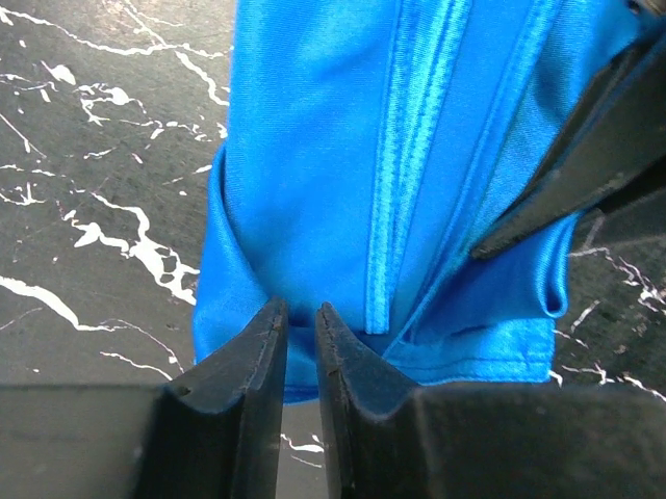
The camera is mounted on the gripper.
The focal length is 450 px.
1. I'm trying to tell which is farther from the camera, the point at column 90, row 242 or the point at column 629, row 172.
point at column 90, row 242
2. Which is the more faraway one, the point at column 95, row 151 or the point at column 379, row 364?
point at column 95, row 151
3. For this image, determine the depth of the point at column 640, row 280. (in mm)
193
4. Report the depth value at the point at column 309, row 452. (in mm)
210
5. Looking at this photo, what's the depth of the point at column 124, row 326? (in mm)
191
